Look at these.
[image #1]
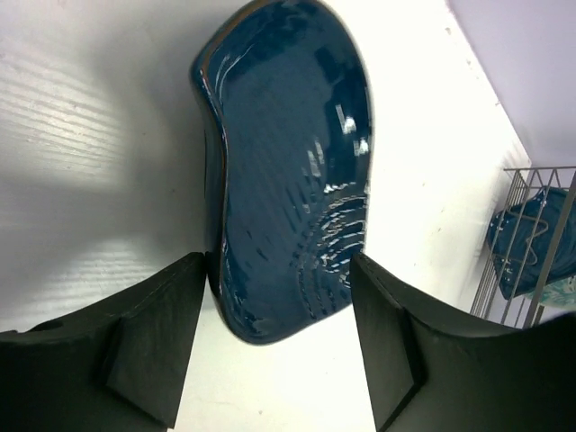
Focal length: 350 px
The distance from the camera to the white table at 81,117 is 0.14 m.
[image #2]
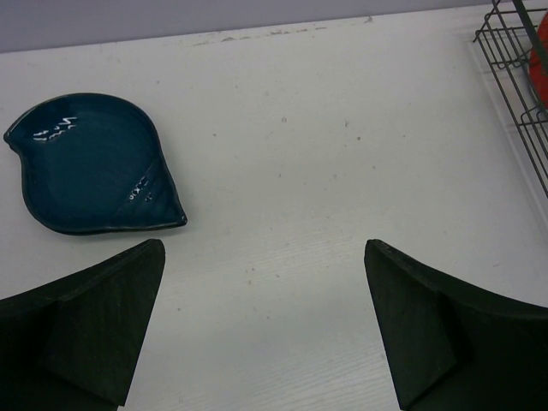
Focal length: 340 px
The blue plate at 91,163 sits 0.38 m from the camera.
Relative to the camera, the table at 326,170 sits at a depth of 0.45 m.
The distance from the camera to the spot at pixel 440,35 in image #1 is 0.34 m.
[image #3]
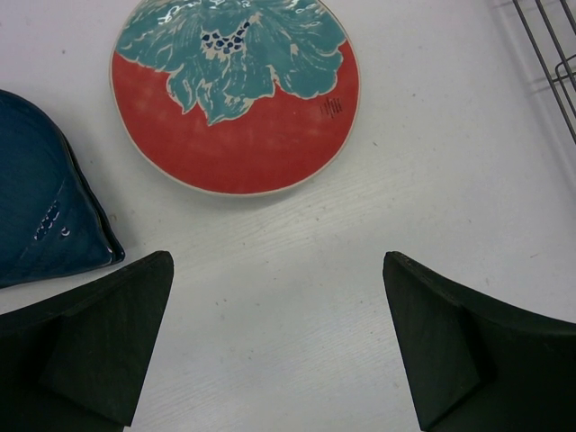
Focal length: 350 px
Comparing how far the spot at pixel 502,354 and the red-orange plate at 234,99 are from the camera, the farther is the red-orange plate at 234,99.
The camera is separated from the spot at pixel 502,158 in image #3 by 0.38 m.
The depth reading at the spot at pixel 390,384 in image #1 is 0.09 m.
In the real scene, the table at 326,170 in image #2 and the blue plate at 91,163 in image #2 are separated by 0.29 m, point to point.
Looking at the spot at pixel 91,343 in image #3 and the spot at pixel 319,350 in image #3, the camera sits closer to the spot at pixel 91,343 in image #3.
